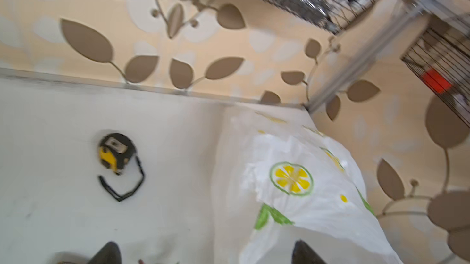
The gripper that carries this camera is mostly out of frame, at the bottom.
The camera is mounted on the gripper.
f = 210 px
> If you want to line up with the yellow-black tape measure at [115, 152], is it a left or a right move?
left
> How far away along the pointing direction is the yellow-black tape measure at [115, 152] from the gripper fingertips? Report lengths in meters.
0.284
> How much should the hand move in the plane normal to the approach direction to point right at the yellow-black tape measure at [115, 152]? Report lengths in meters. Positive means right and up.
[-0.168, -0.123]
